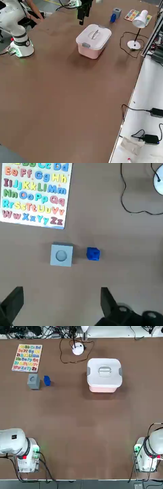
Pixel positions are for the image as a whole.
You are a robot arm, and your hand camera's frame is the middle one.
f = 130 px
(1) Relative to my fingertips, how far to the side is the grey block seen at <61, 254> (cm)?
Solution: Left: 3.4 centimetres.
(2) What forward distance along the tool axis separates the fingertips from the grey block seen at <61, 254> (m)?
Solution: 0.411 metres.
